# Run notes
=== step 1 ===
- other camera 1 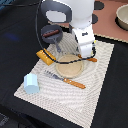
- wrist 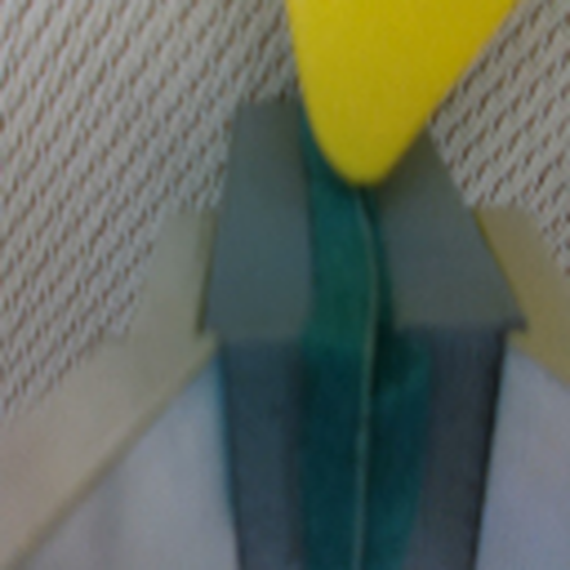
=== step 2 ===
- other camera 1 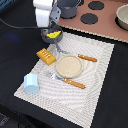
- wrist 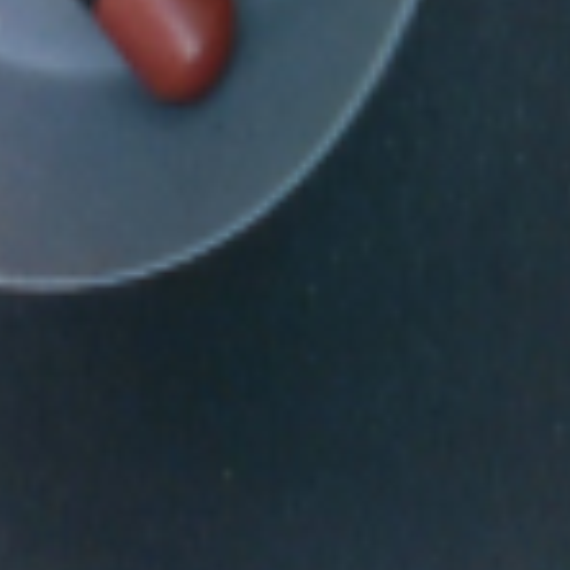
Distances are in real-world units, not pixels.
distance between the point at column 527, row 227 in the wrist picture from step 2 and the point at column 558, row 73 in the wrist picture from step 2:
2.5 cm
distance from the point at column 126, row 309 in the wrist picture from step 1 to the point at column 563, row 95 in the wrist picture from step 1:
8.3 cm
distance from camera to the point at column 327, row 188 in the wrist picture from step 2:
18.6 cm
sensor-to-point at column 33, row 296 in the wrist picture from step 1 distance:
10.4 cm
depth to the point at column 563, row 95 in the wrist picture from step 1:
9.2 cm
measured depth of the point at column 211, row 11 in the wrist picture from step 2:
15.6 cm
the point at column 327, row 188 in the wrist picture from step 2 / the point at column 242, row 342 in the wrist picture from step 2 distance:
3.3 cm
